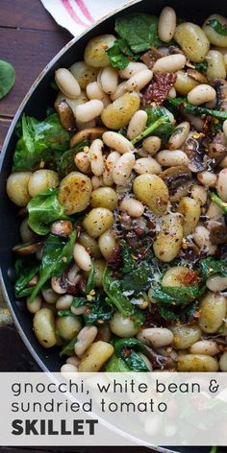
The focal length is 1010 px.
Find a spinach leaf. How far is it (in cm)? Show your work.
Location: (54, 260)
Endpoints: (29, 301), (75, 230)
Apparent size = √((75 - 29)² + (301 - 230)²) = 85 px
Real size ≈ 5.1 cm
Depth = focal length · real size / apparent size = 1010 · 5.1 / 85 = 60.6 cm
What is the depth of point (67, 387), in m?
0.611
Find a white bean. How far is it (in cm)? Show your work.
Location: (96, 157)
Endpoints: (96, 138), (97, 176)
Apparent size = √((97 - 96)² + (176 - 138)²) = 38 px
Real size ≈ 2.2 cm
Depth = focal length · real size / apparent size = 1010 · 2.2 / 38 = 58.5 cm
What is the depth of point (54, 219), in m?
0.604
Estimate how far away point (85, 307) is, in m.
0.612
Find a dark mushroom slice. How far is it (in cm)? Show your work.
Location: (87, 135)
Endpoints: (70, 141), (105, 129)
Apparent size = √((105 - 70)² + (141 - 129)²) = 37 px
Real size ≈ 2.2 cm
Depth = focal length · real size / apparent size = 1010 · 2.2 / 37 = 60.1 cm
